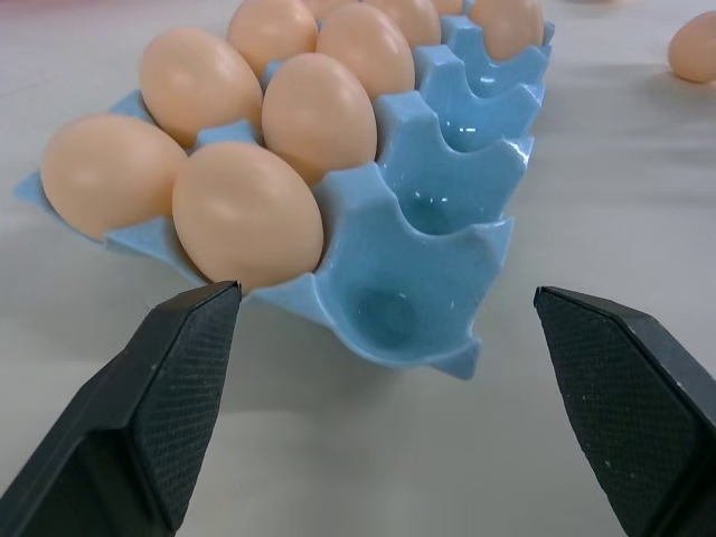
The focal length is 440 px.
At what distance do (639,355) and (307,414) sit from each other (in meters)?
0.076

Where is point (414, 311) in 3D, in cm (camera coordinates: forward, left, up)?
(12.7, -1.6, -1.2)

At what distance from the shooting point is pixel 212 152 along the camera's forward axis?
10.7cm

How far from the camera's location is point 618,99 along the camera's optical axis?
24.1 cm

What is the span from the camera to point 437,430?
0.369 feet

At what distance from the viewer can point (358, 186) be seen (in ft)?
0.397

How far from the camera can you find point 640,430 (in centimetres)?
6.6

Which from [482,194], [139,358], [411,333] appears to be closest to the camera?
[139,358]

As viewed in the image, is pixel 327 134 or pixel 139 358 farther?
pixel 327 134

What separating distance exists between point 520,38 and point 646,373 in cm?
19.4

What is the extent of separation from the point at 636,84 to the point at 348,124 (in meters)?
0.217

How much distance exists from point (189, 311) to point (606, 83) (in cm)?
27.3

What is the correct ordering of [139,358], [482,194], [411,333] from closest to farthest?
1. [139,358]
2. [411,333]
3. [482,194]

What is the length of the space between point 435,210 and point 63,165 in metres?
0.110

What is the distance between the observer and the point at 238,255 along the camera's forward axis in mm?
104

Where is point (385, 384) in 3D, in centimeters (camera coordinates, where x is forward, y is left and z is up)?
(12.1, -0.8, -3.1)

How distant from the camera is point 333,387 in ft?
0.390

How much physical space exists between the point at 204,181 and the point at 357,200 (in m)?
0.039

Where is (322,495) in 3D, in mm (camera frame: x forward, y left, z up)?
(100, 8, -51)

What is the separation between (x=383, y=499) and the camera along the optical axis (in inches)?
3.95

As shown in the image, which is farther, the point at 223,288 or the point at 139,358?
the point at 223,288

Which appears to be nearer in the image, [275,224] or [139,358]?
[139,358]

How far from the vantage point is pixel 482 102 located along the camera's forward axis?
0.178 m
